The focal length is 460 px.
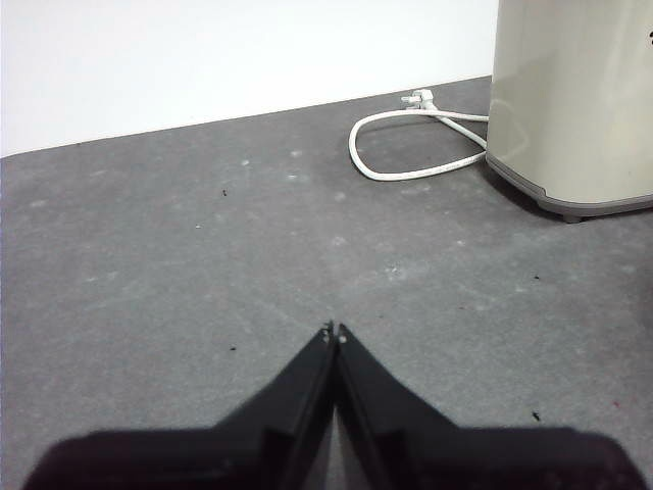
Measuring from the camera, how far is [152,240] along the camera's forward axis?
0.438 meters

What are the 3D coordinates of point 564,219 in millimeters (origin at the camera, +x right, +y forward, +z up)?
(194, 391, 21)

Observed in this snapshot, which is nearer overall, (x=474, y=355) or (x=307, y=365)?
(x=307, y=365)

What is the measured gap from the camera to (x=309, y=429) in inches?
3.33

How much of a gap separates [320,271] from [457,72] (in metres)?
0.580

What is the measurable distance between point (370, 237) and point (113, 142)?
1.607 ft

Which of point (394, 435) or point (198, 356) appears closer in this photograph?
point (394, 435)

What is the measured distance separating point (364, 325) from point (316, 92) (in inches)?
21.44

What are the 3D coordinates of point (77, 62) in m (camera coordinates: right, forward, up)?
(-0.360, 0.653, 0.257)

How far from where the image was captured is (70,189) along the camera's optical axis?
563 millimetres

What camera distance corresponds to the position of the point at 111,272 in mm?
399

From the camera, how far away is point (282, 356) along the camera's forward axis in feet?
0.973

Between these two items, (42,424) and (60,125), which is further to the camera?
(60,125)

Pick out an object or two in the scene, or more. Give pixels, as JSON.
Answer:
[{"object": "white cord", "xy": [403, 176]}]

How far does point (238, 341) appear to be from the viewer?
1.025 ft

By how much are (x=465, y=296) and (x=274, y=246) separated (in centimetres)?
17.0

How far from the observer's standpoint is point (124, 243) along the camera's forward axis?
43.8 cm

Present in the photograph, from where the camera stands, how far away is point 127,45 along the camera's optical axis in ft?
2.156
